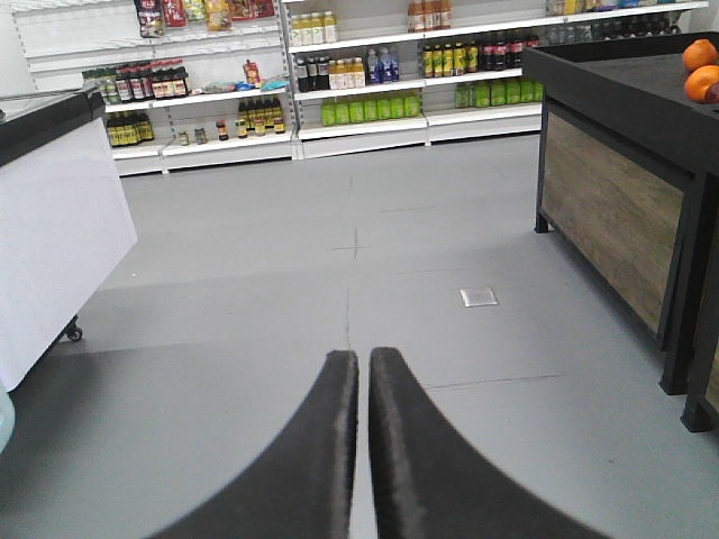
1. Let me check the distance from the point at (484, 125) to the grey floor at (281, 259). Answer in feet. No need to be exact. Leave out the unit.
7
2. Give me the depth of the point at (481, 259). Answer in feet. No need to be exact. Leave out the unit.
7
3. Is the point at (436, 35) further back in the scene than the point at (354, 220)?
yes
